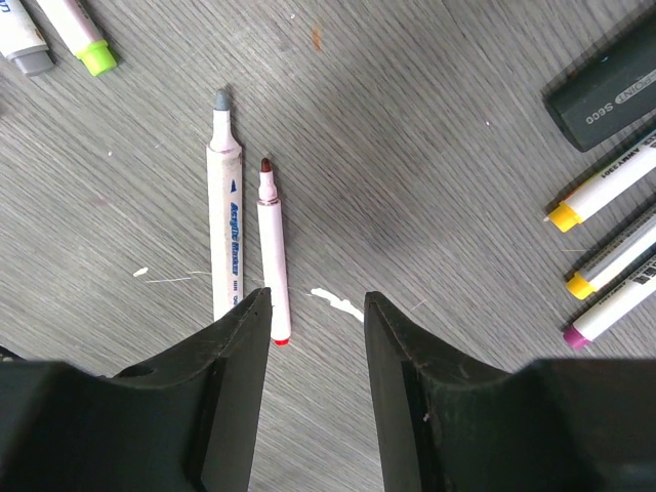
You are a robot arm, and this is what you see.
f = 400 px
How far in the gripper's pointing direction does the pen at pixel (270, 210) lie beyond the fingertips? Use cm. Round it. ~3 cm.
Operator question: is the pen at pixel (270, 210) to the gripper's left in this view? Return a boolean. True
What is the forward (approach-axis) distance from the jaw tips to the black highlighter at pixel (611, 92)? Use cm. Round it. ~3 cm.
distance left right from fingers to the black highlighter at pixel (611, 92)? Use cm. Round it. Right by 9 cm.
